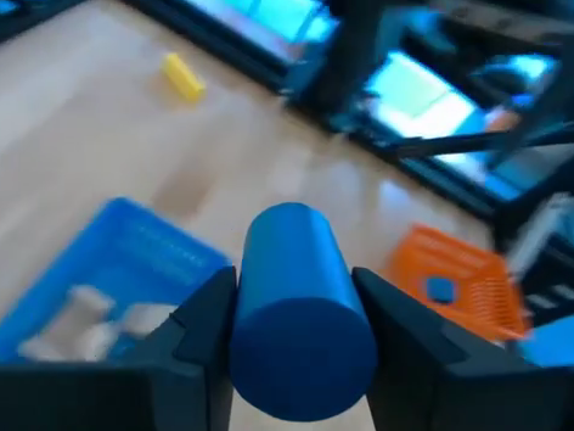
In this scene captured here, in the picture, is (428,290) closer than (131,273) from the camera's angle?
No

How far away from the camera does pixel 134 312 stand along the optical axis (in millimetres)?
326

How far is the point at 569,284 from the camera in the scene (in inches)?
27.43

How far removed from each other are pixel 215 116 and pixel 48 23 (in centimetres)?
24.1

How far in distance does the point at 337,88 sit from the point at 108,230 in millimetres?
389

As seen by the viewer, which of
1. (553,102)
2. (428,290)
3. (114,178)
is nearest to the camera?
(553,102)

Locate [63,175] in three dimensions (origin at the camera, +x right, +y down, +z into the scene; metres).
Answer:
(-0.224, -0.040, 0.376)

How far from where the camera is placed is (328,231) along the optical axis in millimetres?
111

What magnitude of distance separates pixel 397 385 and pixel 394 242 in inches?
20.09

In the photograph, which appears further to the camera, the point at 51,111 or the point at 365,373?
the point at 51,111

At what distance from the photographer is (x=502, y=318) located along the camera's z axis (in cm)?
52.7

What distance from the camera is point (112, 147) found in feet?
1.391

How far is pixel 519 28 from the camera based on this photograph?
0.760 feet

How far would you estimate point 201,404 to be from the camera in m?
0.063

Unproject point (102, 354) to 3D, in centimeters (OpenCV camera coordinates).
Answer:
(-14.3, 10.8, 29.3)

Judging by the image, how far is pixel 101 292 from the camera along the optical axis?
1.108ft

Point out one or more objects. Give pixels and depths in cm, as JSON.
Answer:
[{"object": "blue cylinder", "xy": [287, 276], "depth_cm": 8.0}]

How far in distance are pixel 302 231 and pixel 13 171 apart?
36.7 cm
